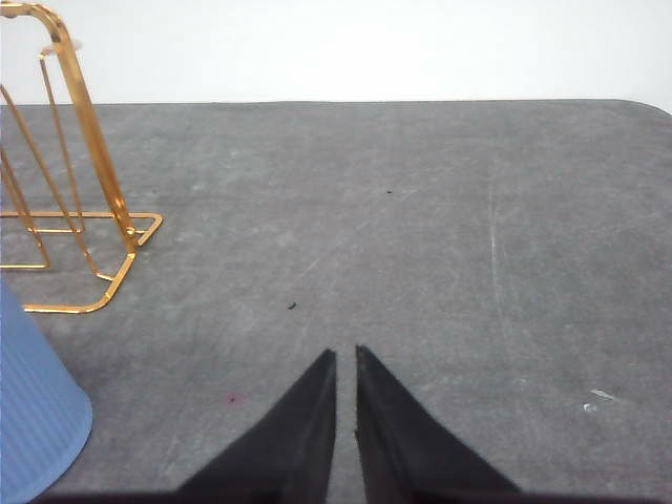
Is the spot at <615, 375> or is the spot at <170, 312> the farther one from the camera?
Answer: The spot at <170, 312> is further.
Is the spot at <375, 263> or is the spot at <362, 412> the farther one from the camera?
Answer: The spot at <375, 263> is further.
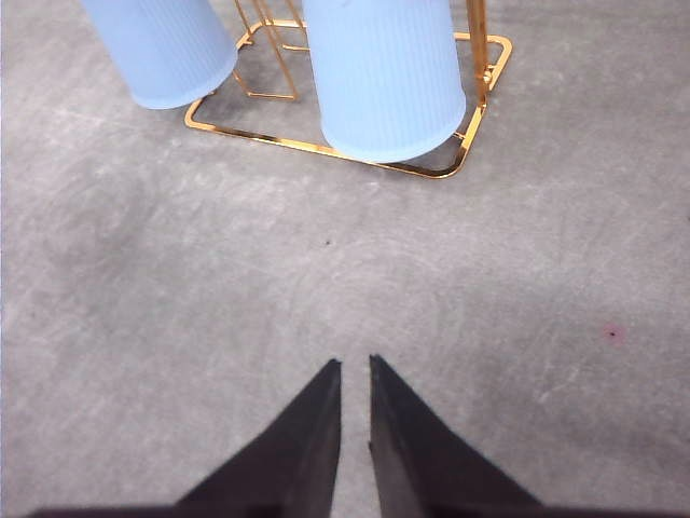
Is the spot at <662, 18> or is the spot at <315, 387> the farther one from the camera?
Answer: The spot at <662, 18> is further.
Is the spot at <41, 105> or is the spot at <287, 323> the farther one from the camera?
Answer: The spot at <41, 105> is further.
